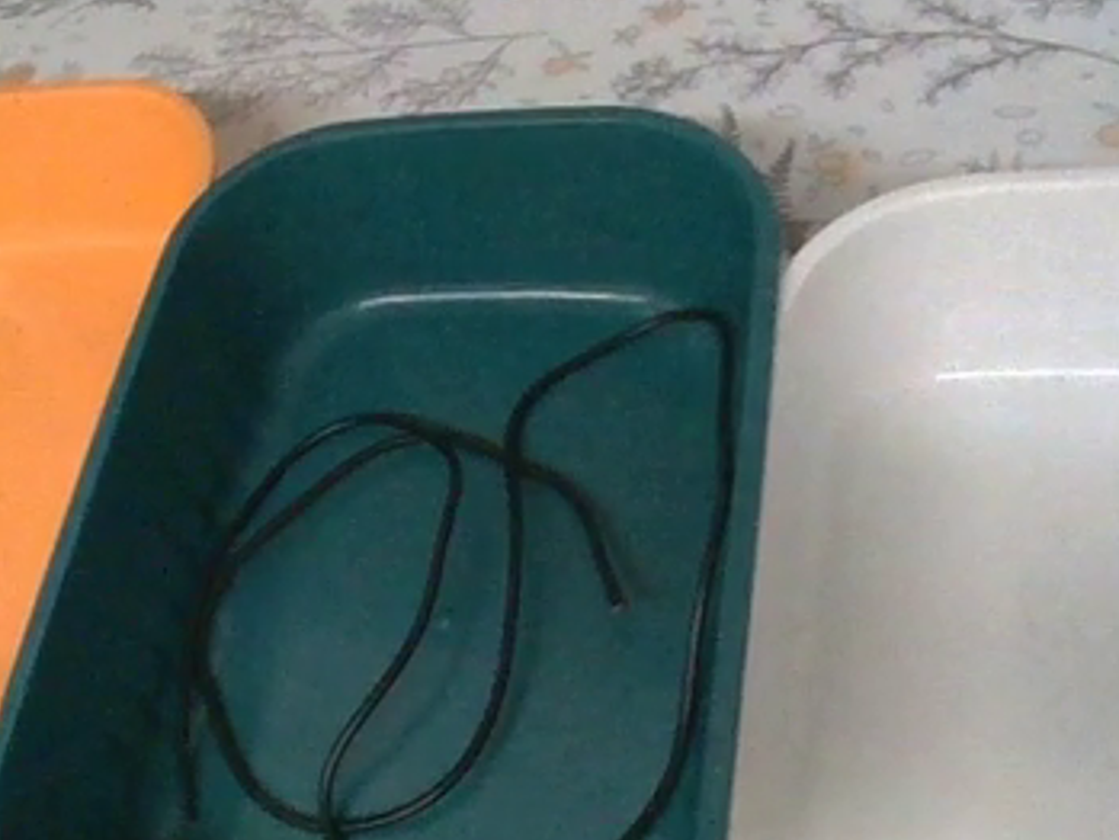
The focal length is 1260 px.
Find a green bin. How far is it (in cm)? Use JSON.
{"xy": [88, 633], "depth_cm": 31.1}
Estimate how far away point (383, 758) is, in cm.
32.8
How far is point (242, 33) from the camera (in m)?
0.49
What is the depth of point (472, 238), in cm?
37.0
